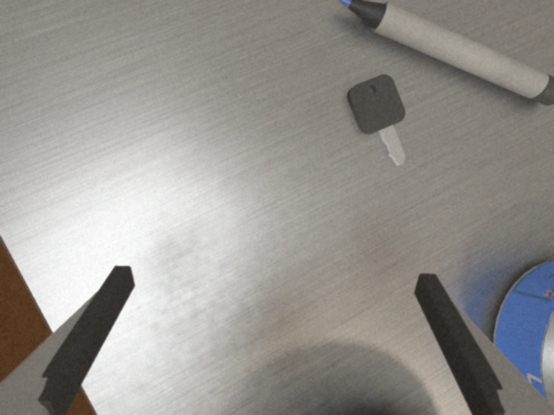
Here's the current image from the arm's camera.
- Depth of the marker at x=454, y=49 from the viewer? Tell me briefly.
- Approximately 170 mm.
- What's the distance to the key at x=379, y=111 from the camera position? Tell me briefly.
- Depth: 172 mm.
- Tell me how far into the scene point x=262, y=184 sits, measured from the camera. Tell me briefly.
- Around 164 mm.
- How far back from the lens is point x=384, y=373? Tell me briefly.
- 174 mm.
